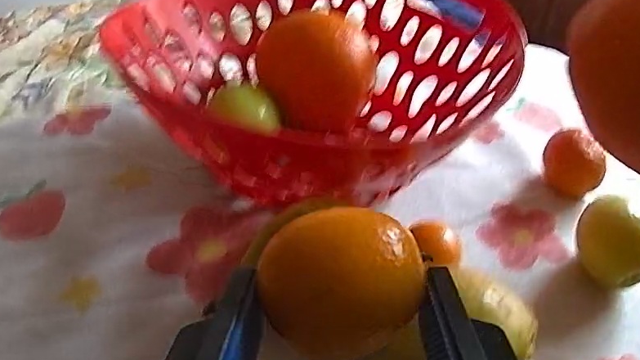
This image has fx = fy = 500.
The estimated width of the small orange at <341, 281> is 3.5 cm.
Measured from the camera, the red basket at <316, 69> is 30.3 cm away.
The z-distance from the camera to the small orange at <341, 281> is 9.8 cm.
